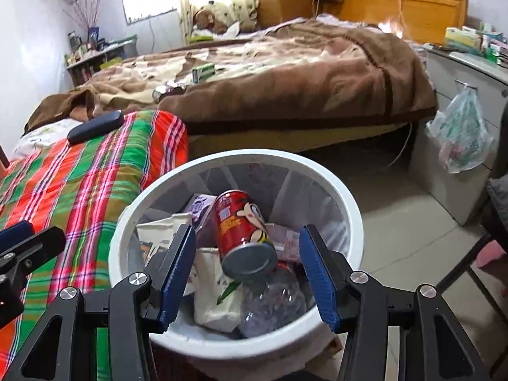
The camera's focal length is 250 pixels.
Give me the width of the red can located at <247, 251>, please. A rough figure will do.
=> 4 cm
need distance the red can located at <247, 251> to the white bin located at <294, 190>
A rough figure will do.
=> 12 cm
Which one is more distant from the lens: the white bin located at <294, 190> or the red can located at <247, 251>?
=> the white bin
